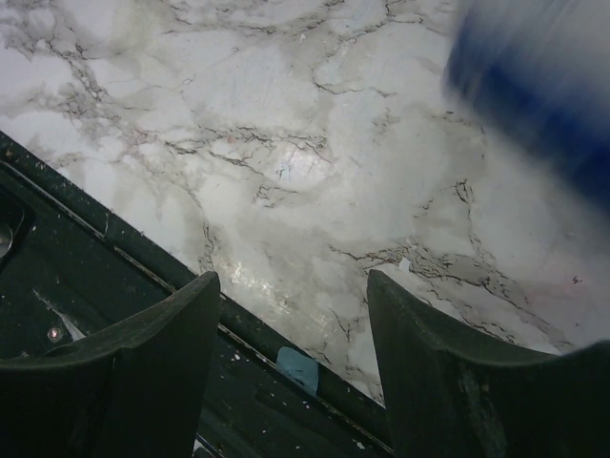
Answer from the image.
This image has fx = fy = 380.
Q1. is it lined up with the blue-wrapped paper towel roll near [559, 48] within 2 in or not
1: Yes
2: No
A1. 2: No

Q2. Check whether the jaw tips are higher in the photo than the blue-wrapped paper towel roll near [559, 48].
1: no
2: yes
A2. 1: no

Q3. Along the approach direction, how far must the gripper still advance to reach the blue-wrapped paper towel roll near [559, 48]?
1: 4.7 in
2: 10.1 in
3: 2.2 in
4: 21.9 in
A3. 1: 4.7 in

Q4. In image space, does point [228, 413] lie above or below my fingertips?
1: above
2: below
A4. 2: below

